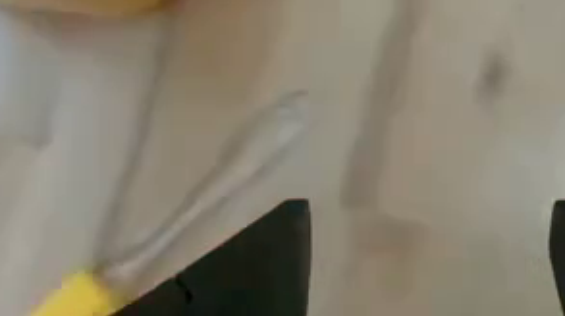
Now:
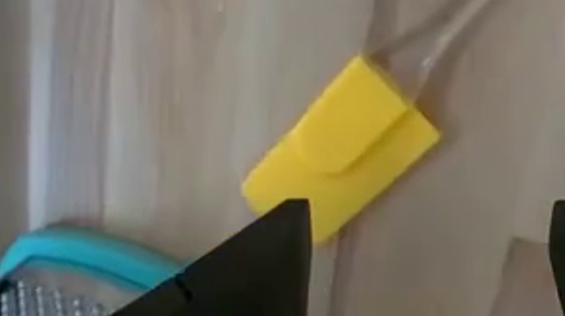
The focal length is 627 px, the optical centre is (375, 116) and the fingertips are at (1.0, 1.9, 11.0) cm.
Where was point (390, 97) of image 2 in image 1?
[96, 299]
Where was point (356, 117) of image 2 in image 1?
[72, 309]
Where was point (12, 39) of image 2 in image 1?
out of view
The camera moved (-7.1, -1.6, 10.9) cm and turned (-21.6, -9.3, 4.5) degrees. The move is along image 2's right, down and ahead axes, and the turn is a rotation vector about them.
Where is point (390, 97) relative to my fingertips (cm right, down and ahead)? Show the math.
Same point in image 1: (96, 299)
Lens distortion: small
With the camera's turn undone = (96, 299) rotated by (21.6, 9.3, -4.5) degrees = (224, 70)
Shift in x = 224 - 390 = -166 px
Pixels from centre = 224 - 375 = -151 px
Depth = (focal length · move right - pixels from centre · move ahead) / shift = (627 · (-7.1) - (-151) · 10.9) / (-166) = (-4451.7 - (-1645.9)) / (-166) = -2805.8 / (-166) = 16.9 cm
Right of the camera = (x - centre x) · depth / focal length = (390 - 375) · 16.9 / 627 = 0.4 cm
Down from the camera = (y - centre y) · depth / focal length = (97 - 116) · 16.9 / 627 = -0.5 cm
Offset = (right, down, depth) - fingertips = (0.4, -0.5, 16.9) - (1.0, 1.9, 11.0) = (-0.6, -2.4, 5.9) cm
Between the fingers? no
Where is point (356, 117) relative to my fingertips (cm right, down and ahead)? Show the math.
Same point in image 1: (72, 309)
Lens distortion: small
With the camera's turn undone = (72, 309) rotated by (21.6, 9.3, -4.5) degrees = (206, 79)
Shift in x = 206 - 356 = -150 px
Pixels from centre = 206 - 375 = -169 px
Depth = (focal length · move right - pixels from centre · move ahead) / shift = (627 · (-7.1) - (-169) · 10.9) / (-150) = (-4451.7 - (-1842.1)) / (-150) = -2609.6 / (-150) = 17.4 cm
Right of the camera = (x - centre x) · depth / focal length = (356 - 375) · 17.4 / 627 = -0.5 cm
Down from the camera = (y - centre y) · depth / focal length = (117 - 116) · 17.4 / 627 = 0.0 cm
Offset = (right, down, depth) - fingertips = (-0.5, 0.0, 17.4) - (1.0, 1.9, 11.0) = (-1.5, -1.9, 6.4) cm
Between the fingers? no
